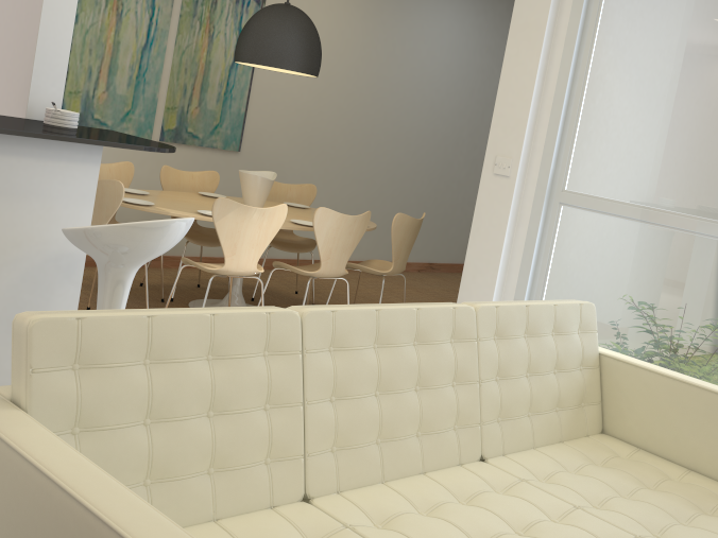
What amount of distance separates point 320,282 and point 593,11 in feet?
12.5

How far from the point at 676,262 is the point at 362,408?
293 centimetres

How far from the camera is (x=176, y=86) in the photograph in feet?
24.2

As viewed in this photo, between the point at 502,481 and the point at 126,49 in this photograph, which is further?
the point at 126,49

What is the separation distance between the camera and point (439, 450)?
2.92 metres

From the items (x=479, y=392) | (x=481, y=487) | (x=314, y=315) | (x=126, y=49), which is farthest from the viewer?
(x=126, y=49)

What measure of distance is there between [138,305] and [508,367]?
3.65m

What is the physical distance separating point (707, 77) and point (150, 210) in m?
3.22

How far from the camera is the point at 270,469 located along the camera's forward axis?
2.43 meters

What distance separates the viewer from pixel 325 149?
343 inches

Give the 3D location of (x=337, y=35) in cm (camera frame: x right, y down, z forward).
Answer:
(-20, -214, 847)

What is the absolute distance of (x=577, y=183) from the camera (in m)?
5.45

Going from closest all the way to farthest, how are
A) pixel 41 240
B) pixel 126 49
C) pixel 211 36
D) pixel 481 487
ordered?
pixel 481 487 → pixel 41 240 → pixel 126 49 → pixel 211 36

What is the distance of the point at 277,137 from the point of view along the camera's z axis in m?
8.26

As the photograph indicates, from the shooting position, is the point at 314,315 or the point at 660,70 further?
the point at 660,70

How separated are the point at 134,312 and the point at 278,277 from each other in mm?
6092

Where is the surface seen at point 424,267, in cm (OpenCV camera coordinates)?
(70, -2, 1016)

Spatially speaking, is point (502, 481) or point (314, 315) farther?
point (502, 481)

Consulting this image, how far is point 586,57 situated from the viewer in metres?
5.39

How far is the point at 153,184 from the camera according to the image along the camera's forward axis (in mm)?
7451

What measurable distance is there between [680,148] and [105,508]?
4.19 metres

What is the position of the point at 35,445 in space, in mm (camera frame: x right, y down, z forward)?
(-604, 328, 1773)

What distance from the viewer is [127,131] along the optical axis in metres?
7.14
